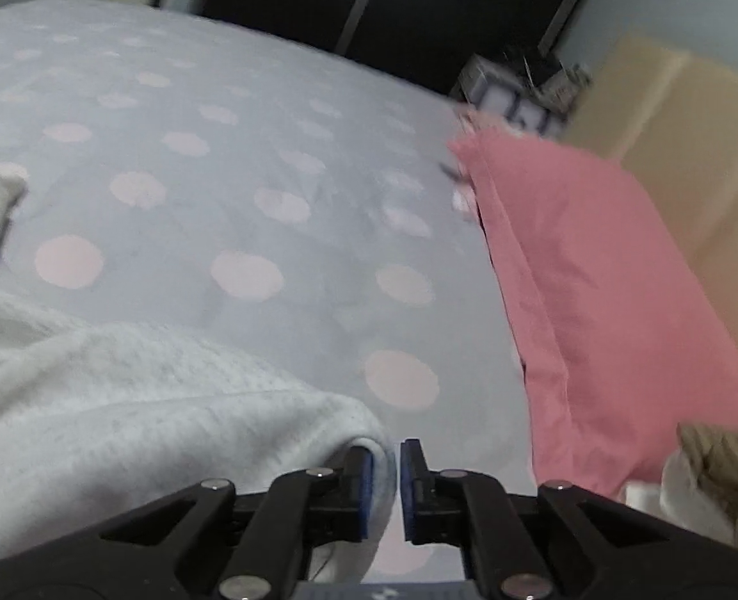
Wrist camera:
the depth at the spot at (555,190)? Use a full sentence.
The distance from the camera to the spot at (555,190) is 69.5 centimetres.
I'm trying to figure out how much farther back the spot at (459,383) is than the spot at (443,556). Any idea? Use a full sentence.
From the viewpoint, the spot at (459,383) is farther than the spot at (443,556) by approximately 15.7 centimetres.
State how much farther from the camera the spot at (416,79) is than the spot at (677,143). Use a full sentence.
The extra depth of the spot at (416,79) over the spot at (677,143) is 128.1 centimetres.
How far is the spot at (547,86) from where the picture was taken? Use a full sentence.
The distance from the camera to the spot at (547,86) comes out to 164.0 centimetres.
